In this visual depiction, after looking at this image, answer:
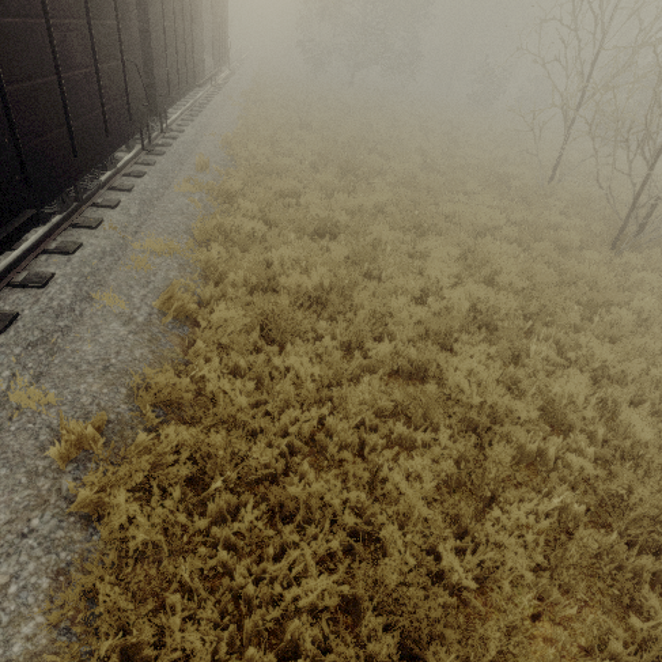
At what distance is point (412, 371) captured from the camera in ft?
19.4

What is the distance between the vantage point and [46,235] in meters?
6.51

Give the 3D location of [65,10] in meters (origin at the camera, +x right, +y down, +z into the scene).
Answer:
(-3.14, -3.77, 5.30)

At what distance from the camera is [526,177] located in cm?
1532

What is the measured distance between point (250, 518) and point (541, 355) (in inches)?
188

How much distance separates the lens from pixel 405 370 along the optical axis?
5.92 m

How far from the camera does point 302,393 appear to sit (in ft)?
15.8

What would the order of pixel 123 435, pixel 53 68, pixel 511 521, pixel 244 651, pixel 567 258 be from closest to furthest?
pixel 244 651
pixel 511 521
pixel 123 435
pixel 53 68
pixel 567 258

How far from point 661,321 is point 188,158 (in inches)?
455

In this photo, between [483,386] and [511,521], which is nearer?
[511,521]

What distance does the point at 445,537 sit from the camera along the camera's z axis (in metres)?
3.82

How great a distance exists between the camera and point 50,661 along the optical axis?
252 centimetres

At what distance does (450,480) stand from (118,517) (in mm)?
3170

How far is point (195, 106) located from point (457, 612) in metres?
19.9

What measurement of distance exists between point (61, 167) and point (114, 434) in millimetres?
3383

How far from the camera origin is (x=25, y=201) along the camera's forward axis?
4427 millimetres

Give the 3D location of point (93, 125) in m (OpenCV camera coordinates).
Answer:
(-3.32, -2.84, 6.15)

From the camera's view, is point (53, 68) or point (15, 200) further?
point (53, 68)

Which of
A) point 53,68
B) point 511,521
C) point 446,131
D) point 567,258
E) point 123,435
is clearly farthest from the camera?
point 446,131

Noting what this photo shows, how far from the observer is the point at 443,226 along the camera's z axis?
1017 cm

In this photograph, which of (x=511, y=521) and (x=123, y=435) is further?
(x=123, y=435)

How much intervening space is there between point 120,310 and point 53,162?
1.82 metres
